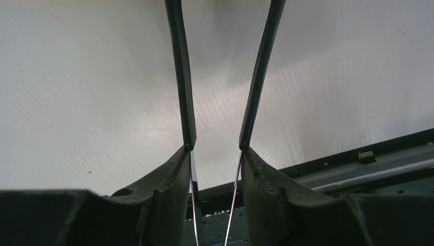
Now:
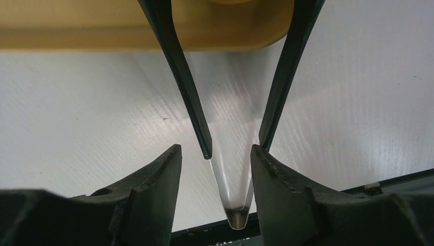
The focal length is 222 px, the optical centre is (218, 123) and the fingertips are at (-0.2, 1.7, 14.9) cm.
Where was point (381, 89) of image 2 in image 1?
[368, 44]
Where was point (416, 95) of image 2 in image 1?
[401, 50]
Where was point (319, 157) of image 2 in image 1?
[313, 114]
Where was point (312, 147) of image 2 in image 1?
[306, 103]
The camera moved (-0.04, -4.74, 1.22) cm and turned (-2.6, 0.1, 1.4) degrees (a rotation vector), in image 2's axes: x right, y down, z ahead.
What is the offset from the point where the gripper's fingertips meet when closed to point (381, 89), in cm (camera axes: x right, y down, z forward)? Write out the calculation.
Match in image 1: (368, 44)
Lens distortion: small
With the camera's turn undone = (368, 44) rotated by (2.6, -0.1, -1.4) degrees = (368, 29)
Shift in y = 29 − 89 = -60 px
Pixels from centre = 29 − 123 = -94 px
Depth = (focal length × move down − pixels from centre × move ahead) ÷ shift = (222 × (-4.74) − (-94) × 1.22) ÷ (-60) = (-1052.28 − (-114.68)) ÷ (-60) = -937.6 ÷ (-60) = 15.6 cm
Right of the camera = (x − centre x) × depth ÷ focal length = (381 − 218) × 15.6 ÷ 222 = 11.5 cm
Down from the camera = (y − centre y) × depth ÷ focal length = (89 − 123) × 15.6 ÷ 222 = -2.4 cm
Offset = (right, down, depth) − fingertips = (11.5, -2.4, 15.6) − (-0.2, 1.7, 14.9) = (11.7, -4.1, 0.7) cm
Between the fingers? no
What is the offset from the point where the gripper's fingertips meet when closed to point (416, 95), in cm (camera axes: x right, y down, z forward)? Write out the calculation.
Match in image 1: (401, 50)
Lens distortion: small
With the camera's turn undone = (401, 50) rotated by (2.6, -0.1, -1.4) degrees = (401, 34)
Shift in y = 34 − 95 = -61 px
Pixels from centre = 34 − 123 = -89 px
Depth = (focal length × move down − pixels from centre × move ahead) ÷ shift = (222 × (-4.74) − (-89) × 1.22) ÷ (-61) = (-1052.28 − (-108.58)) ÷ (-61) = -943.7 ÷ (-61) = 15.5 cm
Right of the camera ≈ 14.1 cm
Down from the camera ≈ -1.9 cm
Offset = (right, down, depth) − fingertips = (14.1, -1.9, 15.5) − (-0.2, 1.7, 14.9) = (14.3, -3.6, 0.6) cm
Between the fingers? no
